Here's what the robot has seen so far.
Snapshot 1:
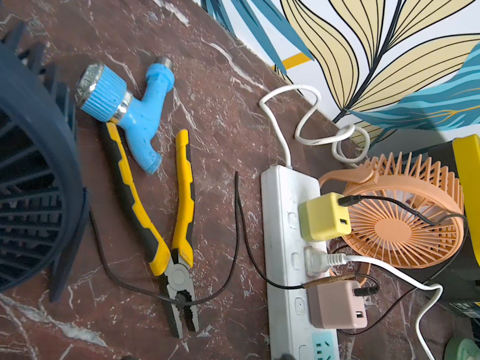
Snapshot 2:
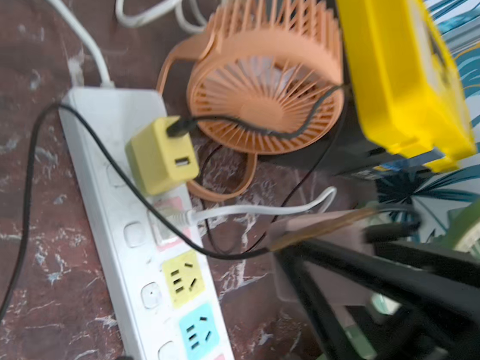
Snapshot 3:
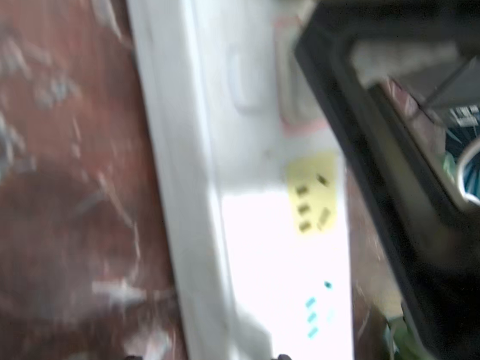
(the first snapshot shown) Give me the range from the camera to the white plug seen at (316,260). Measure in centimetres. Estimated at 31.6 centimeters.
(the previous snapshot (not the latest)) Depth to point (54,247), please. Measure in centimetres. That's 18.3 centimeters.
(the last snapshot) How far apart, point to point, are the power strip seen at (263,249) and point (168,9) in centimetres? About 7.1 centimeters.
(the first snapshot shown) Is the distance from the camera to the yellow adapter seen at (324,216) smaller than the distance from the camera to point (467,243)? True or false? True.
